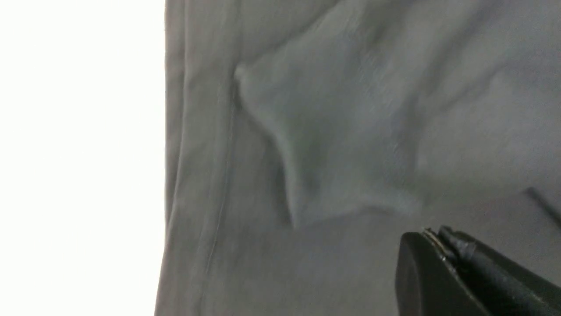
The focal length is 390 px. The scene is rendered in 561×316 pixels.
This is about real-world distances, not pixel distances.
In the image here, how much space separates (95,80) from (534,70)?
0.656 feet

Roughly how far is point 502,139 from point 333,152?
3.36 inches

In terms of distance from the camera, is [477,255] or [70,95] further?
[70,95]

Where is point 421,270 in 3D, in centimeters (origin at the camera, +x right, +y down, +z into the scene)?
(3.3, 2.6, 9.5)

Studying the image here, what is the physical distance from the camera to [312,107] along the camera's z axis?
0.585ft

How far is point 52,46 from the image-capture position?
0.158 meters

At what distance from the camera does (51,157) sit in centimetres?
16.5

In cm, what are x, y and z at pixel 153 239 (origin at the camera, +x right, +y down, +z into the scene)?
(-5.8, 3.4, 17.8)

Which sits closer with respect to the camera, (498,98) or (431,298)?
(431,298)

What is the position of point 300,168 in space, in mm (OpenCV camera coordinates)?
(9, 2, 182)

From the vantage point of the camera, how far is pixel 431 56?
182 millimetres

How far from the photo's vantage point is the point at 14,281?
0.564 ft

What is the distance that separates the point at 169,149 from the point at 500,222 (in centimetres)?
16.5

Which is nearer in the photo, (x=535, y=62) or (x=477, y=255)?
(x=477, y=255)

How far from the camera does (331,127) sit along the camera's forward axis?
181mm

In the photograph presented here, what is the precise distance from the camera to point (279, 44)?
0.171 meters

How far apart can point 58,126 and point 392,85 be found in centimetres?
14.5

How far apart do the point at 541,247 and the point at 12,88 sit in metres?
0.258

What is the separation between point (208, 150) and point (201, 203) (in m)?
0.025

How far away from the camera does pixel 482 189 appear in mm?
196

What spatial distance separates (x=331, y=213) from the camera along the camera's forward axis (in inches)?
7.41
